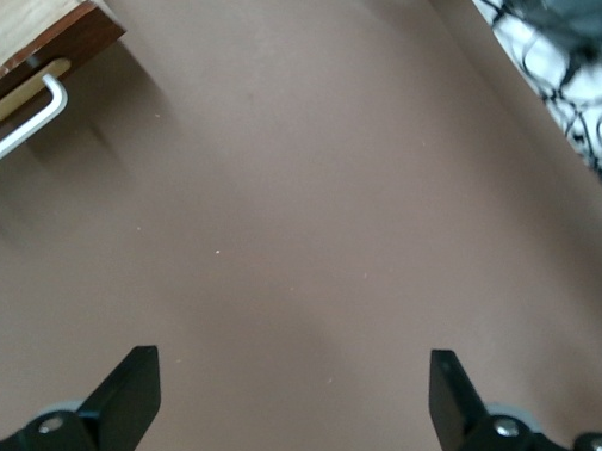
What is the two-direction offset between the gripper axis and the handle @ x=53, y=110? left: 24.7cm and up: 10.5cm
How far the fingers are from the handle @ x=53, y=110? 39.0cm
